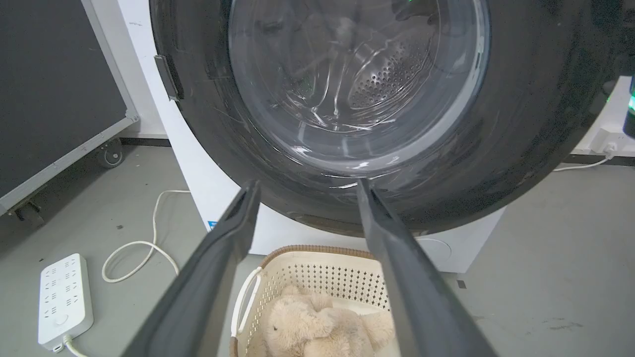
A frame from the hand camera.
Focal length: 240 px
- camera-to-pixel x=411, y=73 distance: 34.4 cm
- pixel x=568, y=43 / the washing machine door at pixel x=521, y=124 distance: 9.2 cm
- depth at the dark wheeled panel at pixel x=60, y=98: 77.6 cm
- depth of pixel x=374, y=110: 38.5 cm
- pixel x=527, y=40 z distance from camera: 24.7 cm
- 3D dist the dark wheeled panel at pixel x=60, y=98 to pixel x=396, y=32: 107.3 cm
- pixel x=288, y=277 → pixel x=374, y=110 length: 37.0 cm
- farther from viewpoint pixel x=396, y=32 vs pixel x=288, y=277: pixel x=288, y=277
